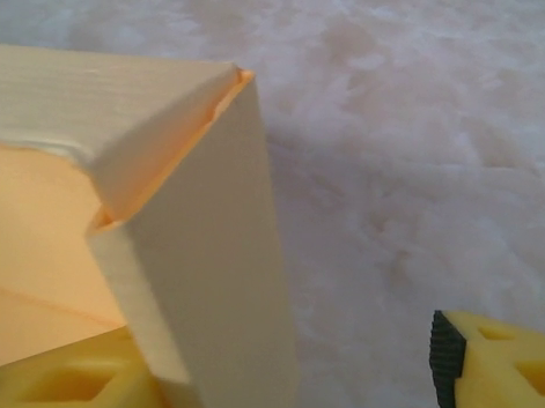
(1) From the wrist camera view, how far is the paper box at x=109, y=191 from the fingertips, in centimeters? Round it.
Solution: 6
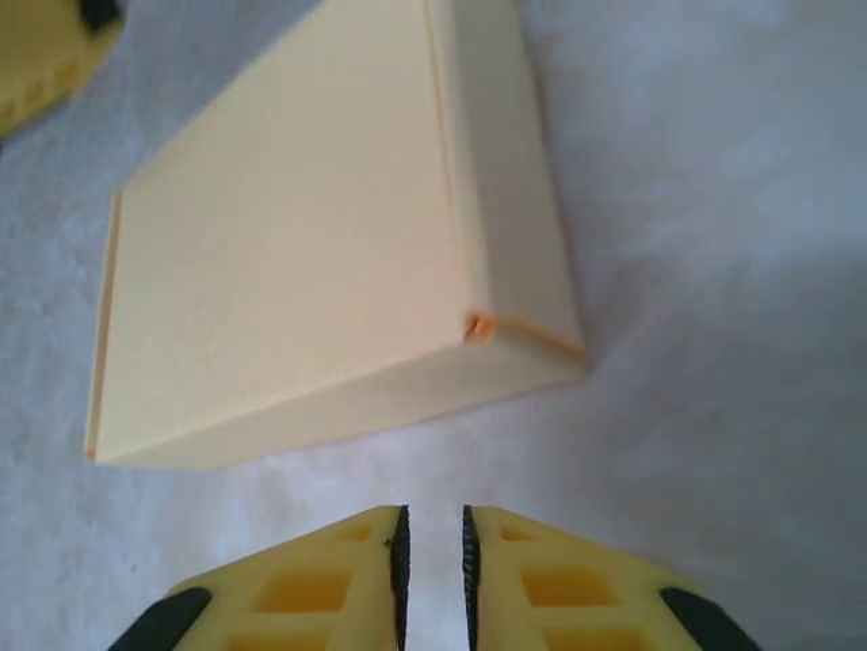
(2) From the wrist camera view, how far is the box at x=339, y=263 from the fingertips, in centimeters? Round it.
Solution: 6
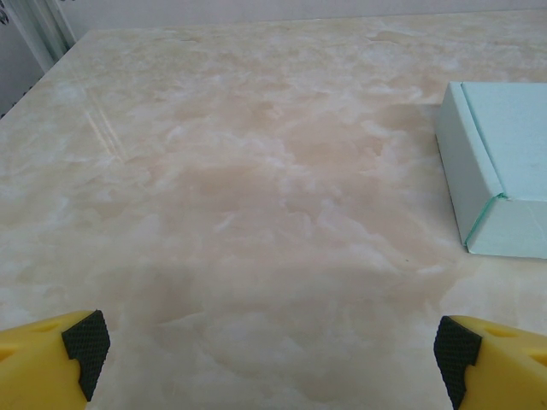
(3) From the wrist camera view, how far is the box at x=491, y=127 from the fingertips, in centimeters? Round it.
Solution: 17
